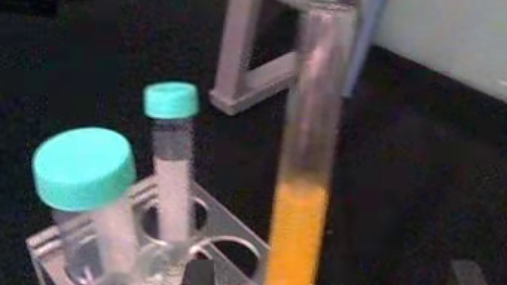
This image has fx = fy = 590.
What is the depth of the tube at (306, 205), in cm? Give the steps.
Actual span ≈ 2.0 cm
Edge pixels: (272, 200), (326, 209)
Span in the image = √((326 - 272)² + (209 - 200)²) = 55 px
Distance = focal length × actual span / span in the image = 590 × 2.0 / 55 = 21.5 cm
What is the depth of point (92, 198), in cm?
20.2
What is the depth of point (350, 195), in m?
0.379
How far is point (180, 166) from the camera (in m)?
0.251
